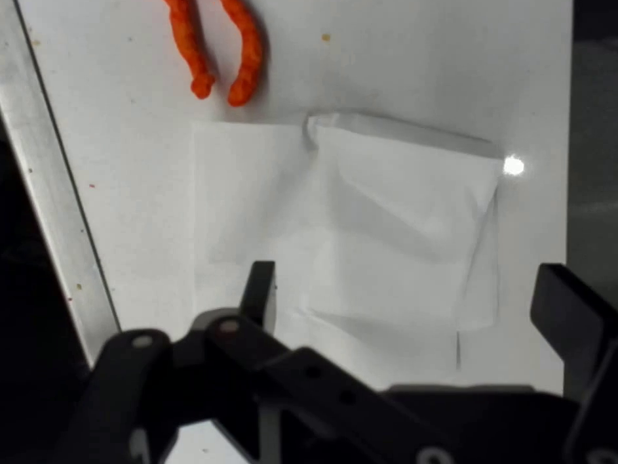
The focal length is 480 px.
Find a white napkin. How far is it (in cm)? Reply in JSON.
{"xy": [348, 200], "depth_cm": 20.1}
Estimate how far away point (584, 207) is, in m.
1.14
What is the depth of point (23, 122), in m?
0.18
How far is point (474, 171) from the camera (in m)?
0.18
